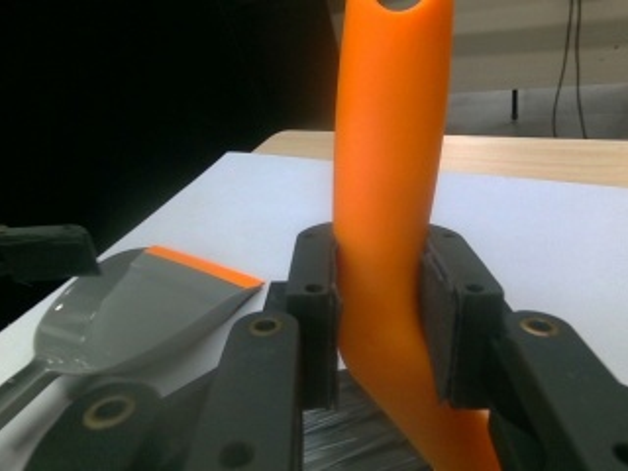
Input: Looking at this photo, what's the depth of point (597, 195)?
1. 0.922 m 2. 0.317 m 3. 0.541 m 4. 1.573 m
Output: 2.
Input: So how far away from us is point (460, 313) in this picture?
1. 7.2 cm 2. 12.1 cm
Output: 1.
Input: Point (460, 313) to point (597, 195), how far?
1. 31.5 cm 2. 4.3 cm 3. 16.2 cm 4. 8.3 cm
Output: 1.
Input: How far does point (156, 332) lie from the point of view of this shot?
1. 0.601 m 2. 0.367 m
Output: 2.
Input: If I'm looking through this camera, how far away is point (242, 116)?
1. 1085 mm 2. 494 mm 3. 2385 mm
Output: 1.
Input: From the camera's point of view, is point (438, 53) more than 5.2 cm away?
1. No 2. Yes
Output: 2.
